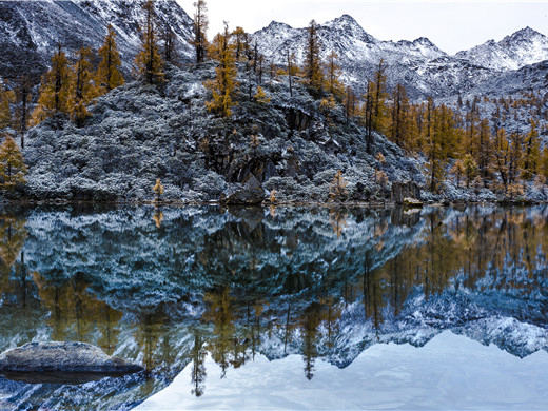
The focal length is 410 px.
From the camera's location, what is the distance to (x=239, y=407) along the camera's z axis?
5135 millimetres

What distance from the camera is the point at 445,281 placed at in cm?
1165

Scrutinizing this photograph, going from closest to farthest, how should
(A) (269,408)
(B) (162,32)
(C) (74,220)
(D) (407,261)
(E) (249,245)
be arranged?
(A) (269,408)
(D) (407,261)
(E) (249,245)
(C) (74,220)
(B) (162,32)

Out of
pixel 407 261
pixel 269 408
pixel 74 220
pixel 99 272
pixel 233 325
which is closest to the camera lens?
pixel 269 408

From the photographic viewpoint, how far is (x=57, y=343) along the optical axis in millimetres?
6208

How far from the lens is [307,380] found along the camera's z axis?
583cm

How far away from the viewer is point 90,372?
5.84m

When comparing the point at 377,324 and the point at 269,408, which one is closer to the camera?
the point at 269,408

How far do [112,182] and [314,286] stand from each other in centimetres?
4606

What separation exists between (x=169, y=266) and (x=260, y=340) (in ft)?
22.5

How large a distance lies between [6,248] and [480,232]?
2412 centimetres

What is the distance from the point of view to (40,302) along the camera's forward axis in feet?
29.3

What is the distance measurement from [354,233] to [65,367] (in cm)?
1847

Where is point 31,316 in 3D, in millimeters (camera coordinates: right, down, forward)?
(-4879, 2233, 8079)

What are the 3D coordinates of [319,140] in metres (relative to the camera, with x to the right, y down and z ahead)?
(6.95, -9.88, 63.06)

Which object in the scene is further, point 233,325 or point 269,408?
point 233,325

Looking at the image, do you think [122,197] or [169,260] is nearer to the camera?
[169,260]

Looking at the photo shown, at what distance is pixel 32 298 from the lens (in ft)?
30.1

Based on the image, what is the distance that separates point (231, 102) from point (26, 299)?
180ft

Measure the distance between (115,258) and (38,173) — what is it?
43779 mm

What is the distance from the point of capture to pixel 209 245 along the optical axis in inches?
697

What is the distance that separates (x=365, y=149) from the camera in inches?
2677

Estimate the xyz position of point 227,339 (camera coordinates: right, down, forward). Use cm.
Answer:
(-82, 235, 719)
